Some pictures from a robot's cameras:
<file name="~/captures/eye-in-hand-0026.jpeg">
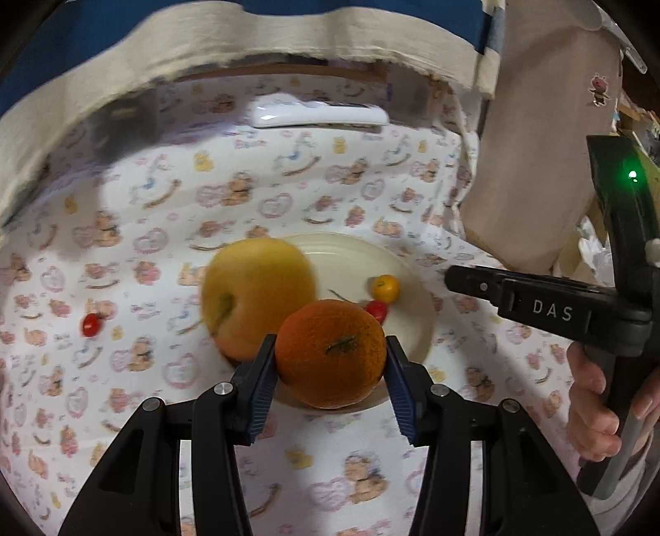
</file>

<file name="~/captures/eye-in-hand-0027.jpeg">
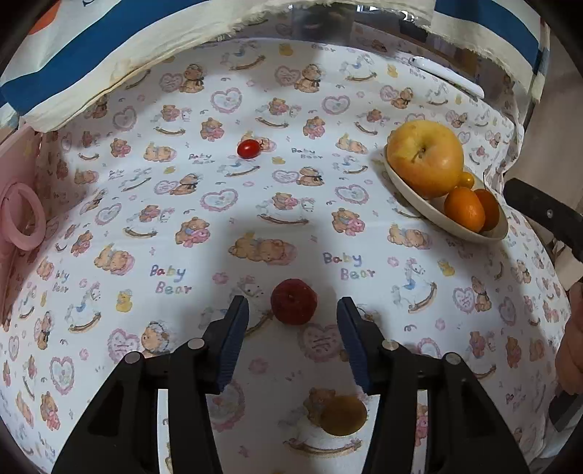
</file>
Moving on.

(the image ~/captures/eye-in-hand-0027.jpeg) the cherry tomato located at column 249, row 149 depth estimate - 0.240 m
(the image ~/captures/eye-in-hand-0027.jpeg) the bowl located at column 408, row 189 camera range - 0.188 m
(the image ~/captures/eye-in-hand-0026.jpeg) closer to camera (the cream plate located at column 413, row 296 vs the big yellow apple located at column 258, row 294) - the big yellow apple
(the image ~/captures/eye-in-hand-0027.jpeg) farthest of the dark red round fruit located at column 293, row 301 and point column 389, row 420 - the dark red round fruit located at column 293, row 301
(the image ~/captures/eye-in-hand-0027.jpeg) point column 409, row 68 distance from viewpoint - 0.193 m
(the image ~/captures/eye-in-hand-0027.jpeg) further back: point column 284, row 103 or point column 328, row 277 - point column 284, row 103
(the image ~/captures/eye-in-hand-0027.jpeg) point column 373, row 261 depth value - 0.166 m
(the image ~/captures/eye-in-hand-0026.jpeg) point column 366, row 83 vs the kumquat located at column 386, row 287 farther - point column 366, row 83
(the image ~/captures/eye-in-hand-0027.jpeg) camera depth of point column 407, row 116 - 0.254 m
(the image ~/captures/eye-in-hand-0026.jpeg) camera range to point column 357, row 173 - 0.274 m
